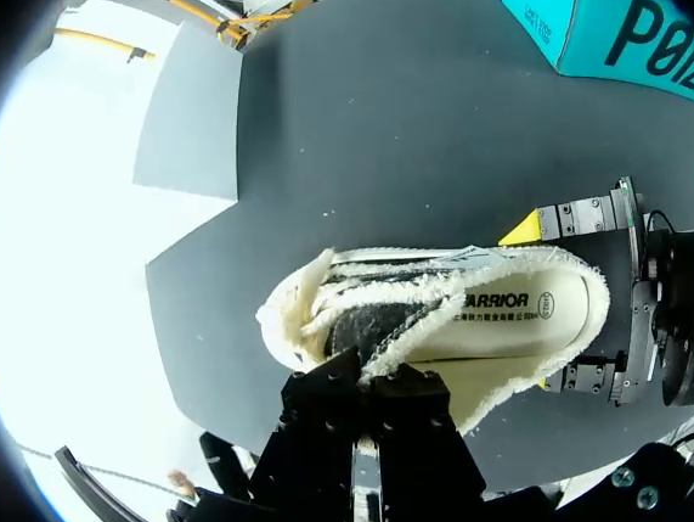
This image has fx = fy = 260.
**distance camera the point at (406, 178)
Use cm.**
19.9 cm

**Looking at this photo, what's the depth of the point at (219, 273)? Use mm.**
308 mm

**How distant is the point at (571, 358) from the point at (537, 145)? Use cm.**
16.1 cm

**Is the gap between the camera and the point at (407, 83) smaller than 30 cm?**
yes

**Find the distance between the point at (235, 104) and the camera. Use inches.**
11.6 in

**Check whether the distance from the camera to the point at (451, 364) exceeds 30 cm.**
no

